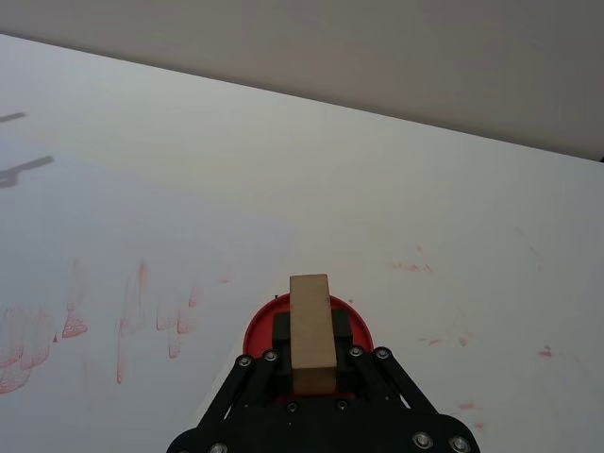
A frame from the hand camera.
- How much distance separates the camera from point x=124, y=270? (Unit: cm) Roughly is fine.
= 22
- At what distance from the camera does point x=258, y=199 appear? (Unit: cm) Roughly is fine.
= 27
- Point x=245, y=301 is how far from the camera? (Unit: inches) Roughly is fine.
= 8
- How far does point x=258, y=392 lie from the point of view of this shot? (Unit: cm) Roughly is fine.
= 13
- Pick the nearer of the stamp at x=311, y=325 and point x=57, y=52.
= stamp at x=311, y=325
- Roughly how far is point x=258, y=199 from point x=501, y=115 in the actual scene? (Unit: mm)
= 240
